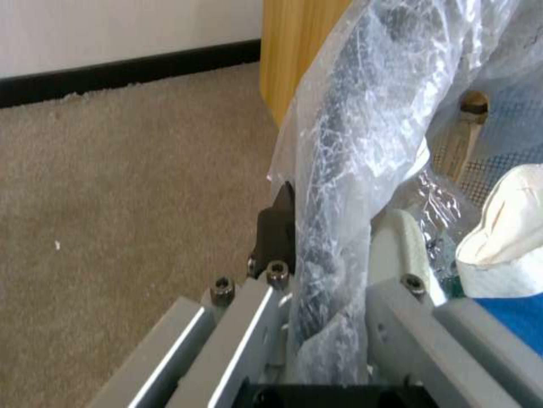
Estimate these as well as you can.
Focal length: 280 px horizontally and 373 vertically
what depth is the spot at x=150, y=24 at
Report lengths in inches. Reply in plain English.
The camera is separated from the spot at x=150, y=24 by 25.3 in.
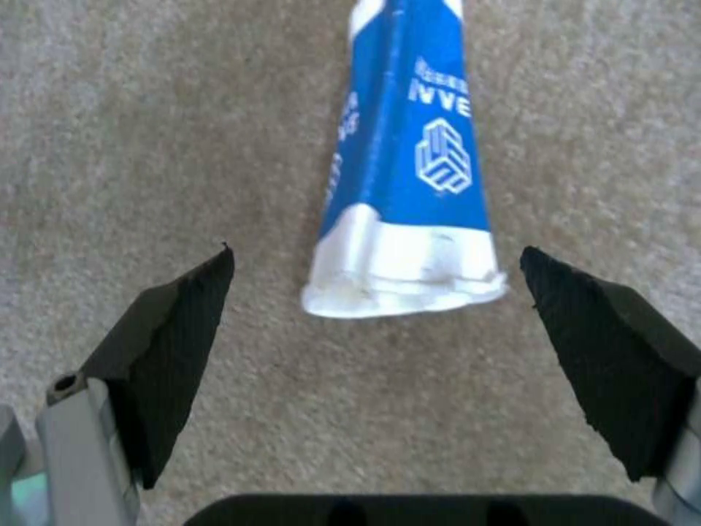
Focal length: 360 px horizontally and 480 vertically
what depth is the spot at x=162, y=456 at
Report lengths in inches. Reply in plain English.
The camera is separated from the spot at x=162, y=456 by 3.1 in.
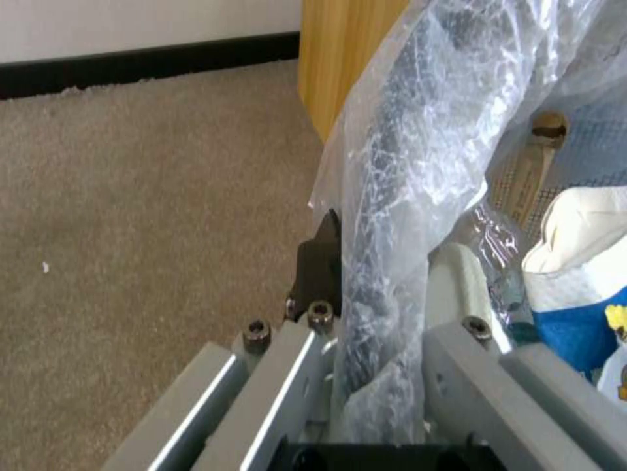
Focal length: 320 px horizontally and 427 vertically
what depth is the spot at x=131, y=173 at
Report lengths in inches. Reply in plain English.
The camera is separated from the spot at x=131, y=173 by 20.8 in.
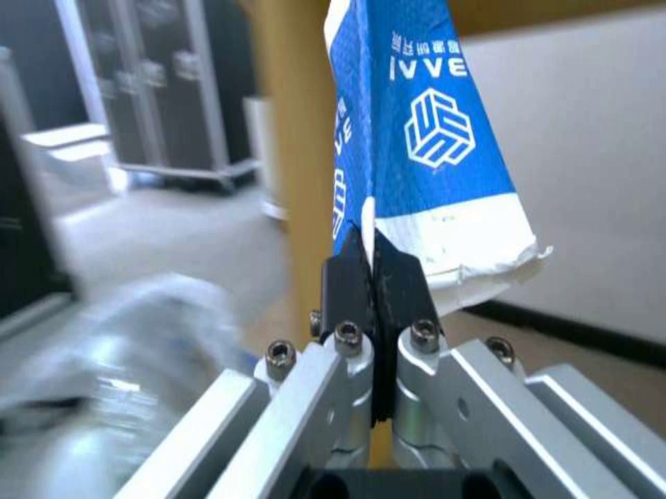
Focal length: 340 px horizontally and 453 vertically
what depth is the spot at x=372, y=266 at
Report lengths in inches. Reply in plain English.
The camera is separated from the spot at x=372, y=266 by 5.0 in.
